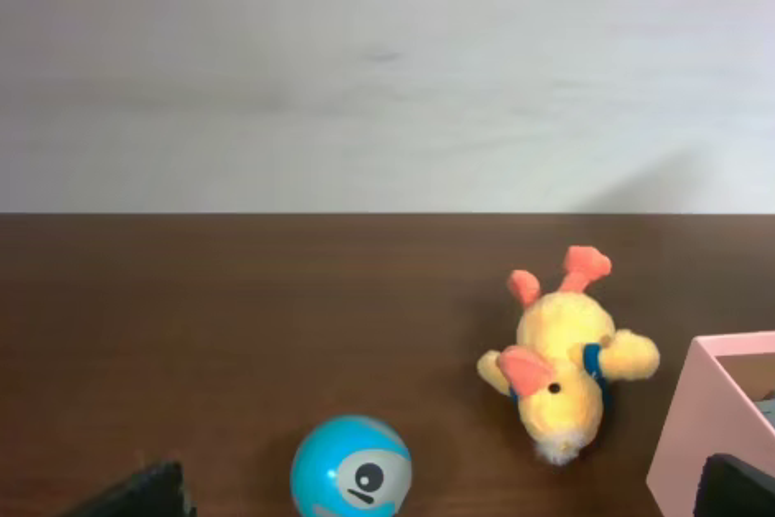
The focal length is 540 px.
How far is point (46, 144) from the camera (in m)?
0.559
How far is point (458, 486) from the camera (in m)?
0.299
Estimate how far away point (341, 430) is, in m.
0.254
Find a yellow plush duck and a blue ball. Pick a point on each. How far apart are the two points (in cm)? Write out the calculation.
Yellow plush duck: pixel (573, 354), depth ~ 32.7 cm
Blue ball: pixel (351, 471), depth ~ 24.0 cm
Gap across the image ~ 12.7 cm
Depth gap = 32.7 - 24.0 = 8.7 cm
Straight-line distance = sqrt(gap across the image**2 + depth gap**2) = sqrt(12.7**2 + 8.7**2) = 15.4 cm
